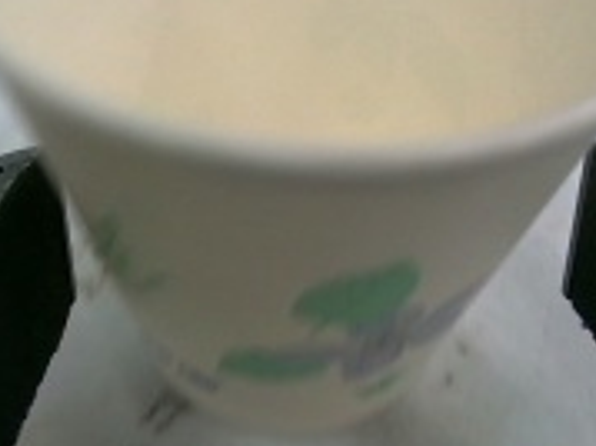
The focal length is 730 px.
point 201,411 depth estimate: 0.12 metres.
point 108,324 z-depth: 0.12 metres.
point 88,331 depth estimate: 0.12 metres.
